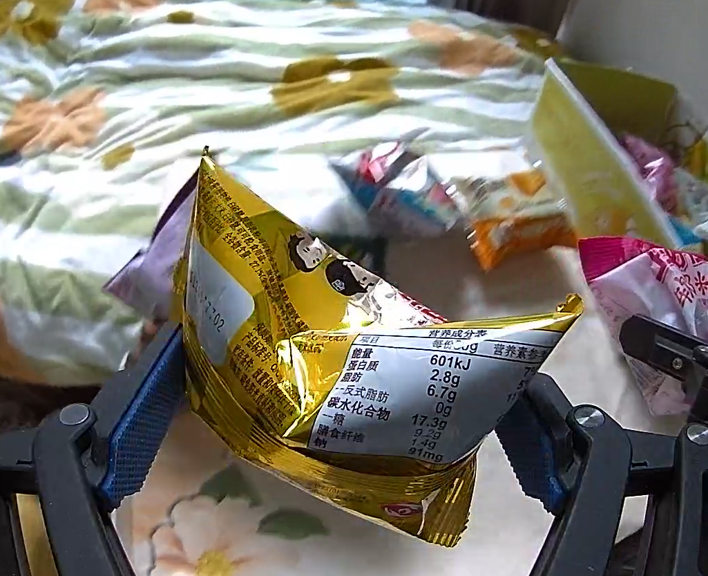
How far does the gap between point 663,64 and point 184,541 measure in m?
1.45

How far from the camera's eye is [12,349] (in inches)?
20.34

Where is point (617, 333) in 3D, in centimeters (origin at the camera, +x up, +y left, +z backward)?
(-2.6, -12.3, -17.2)

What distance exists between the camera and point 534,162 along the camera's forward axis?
0.48 metres

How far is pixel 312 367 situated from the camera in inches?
3.35

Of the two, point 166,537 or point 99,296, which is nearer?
point 166,537

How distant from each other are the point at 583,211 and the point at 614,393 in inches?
7.26

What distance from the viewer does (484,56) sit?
3.148ft

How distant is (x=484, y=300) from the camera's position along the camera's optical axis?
364 mm

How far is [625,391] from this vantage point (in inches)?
12.65

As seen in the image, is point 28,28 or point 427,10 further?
point 427,10

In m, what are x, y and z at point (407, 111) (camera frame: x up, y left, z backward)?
(0.348, -0.109, -0.792)

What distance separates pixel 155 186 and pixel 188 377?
2.100 feet

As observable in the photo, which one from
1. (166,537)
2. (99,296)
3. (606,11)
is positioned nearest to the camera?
(166,537)

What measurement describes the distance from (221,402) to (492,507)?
0.25m

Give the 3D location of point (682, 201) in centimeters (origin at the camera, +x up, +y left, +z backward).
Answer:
(7.8, -37.4, -36.9)

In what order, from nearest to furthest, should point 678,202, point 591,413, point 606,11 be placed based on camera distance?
point 591,413 → point 678,202 → point 606,11

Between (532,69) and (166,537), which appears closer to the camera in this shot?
(166,537)

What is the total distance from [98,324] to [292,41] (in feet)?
2.52

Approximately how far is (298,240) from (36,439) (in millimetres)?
72

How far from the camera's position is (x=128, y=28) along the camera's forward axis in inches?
32.29

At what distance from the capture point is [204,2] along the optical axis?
93.3 centimetres

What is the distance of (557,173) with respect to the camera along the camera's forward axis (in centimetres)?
42.6
